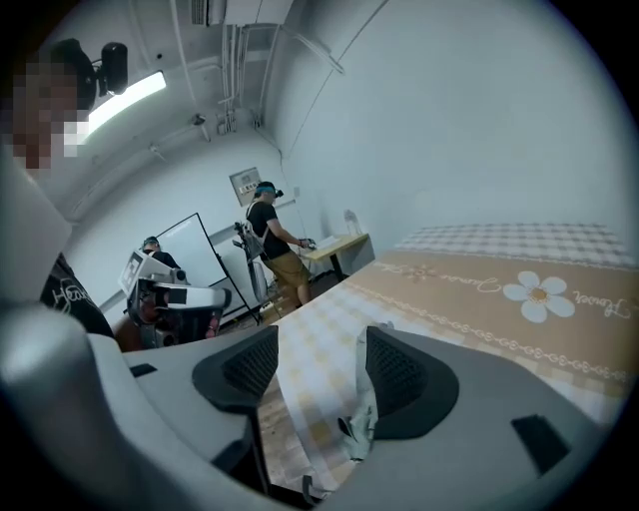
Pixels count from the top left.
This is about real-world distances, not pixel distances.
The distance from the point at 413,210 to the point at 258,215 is 1163mm.
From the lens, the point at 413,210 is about 896mm away.
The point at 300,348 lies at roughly 357mm from the camera.
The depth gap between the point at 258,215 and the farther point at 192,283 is 396mm.
